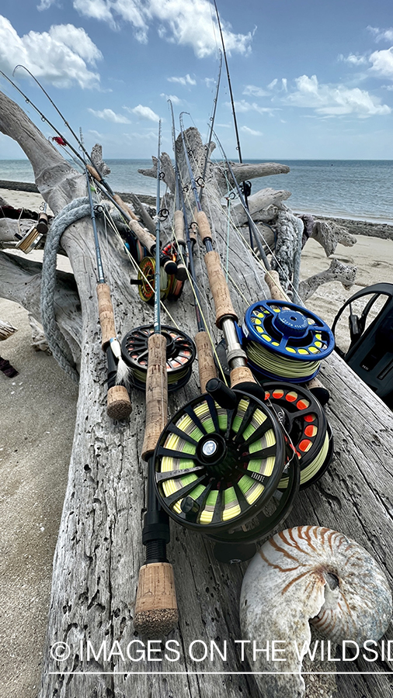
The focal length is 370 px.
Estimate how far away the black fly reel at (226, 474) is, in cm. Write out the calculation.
Endpoints: (223, 383), (223, 545)
Physical size ≈ 12.3 cm
Apparent size = 545 − 383 = 162 px
Depth = focal length × physical size ÷ apparent size = 370 × 12.3 ÷ 162 = 28.1 cm
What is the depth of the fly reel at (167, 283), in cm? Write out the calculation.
Endpoints: (135, 282), (183, 283)
Physical size ≈ 8.6 cm
Apparent size = √((183 − 135)² + (283 − 282)²) = 48 px
Depth = focal length × physical size ÷ apparent size = 370 × 8.6 ÷ 48 = 66.3 cm
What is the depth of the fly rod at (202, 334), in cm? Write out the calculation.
Endpoints: (169, 99), (205, 392)
Physical size ≈ 37.4 cm
Apparent size = √((205 − 169)² + (392 − 99)²) = 295 px
Depth = focal length × physical size ÷ apparent size = 370 × 37.4 ÷ 295 = 46.9 cm
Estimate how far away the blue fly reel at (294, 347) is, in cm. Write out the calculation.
Endpoints: (243, 341), (334, 341)
Physical size ≈ 10.3 cm
Apparent size = 334 − 243 = 91 px
Depth = focal length × physical size ÷ apparent size = 370 × 10.3 ÷ 91 = 41.9 cm
